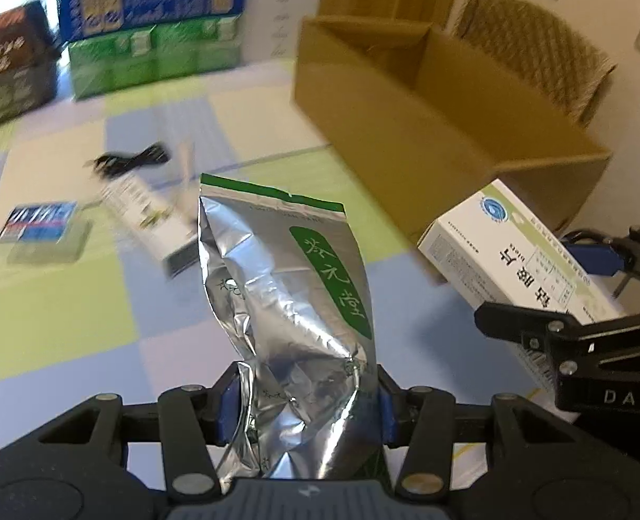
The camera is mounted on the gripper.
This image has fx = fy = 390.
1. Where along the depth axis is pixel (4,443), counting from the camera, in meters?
roughly 0.188 metres
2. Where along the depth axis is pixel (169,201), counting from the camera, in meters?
roughly 0.366 metres
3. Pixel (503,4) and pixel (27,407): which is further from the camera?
pixel (503,4)
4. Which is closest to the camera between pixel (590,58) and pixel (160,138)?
pixel (160,138)
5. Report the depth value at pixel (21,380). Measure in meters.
roughly 0.223 metres
